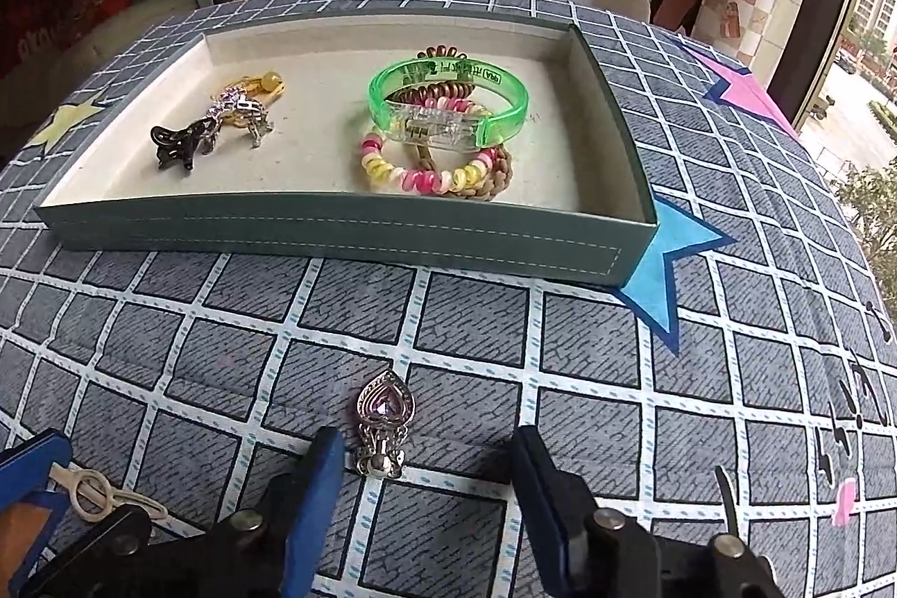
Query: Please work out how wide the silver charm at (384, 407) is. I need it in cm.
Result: roughly 1.5 cm
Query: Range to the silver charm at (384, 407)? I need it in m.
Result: roughly 0.130 m
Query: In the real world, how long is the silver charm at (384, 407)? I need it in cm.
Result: roughly 3.3 cm
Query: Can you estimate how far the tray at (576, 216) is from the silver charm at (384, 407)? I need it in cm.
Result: roughly 8.5 cm
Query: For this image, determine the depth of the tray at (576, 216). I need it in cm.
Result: roughly 12.5 cm
